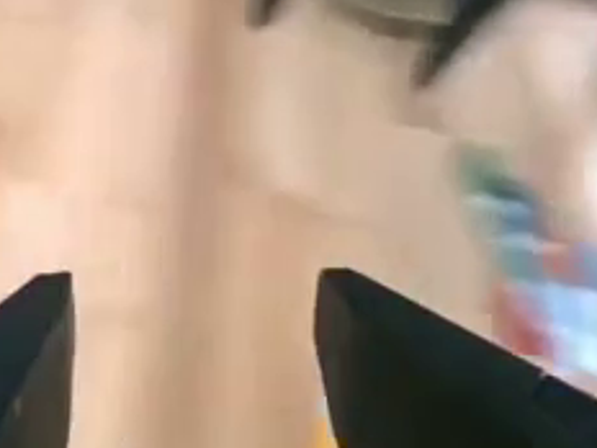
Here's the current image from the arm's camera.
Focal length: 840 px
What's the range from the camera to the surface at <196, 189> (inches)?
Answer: ~18.6 in.
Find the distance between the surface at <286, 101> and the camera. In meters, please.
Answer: ~0.544 m.
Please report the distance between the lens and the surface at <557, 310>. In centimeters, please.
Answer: ~48.2 cm.
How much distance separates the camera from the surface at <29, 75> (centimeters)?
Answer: ~49.6 cm.
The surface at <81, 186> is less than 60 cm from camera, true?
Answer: Yes.
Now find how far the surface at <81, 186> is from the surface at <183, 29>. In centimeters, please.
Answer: ~16.8 cm.
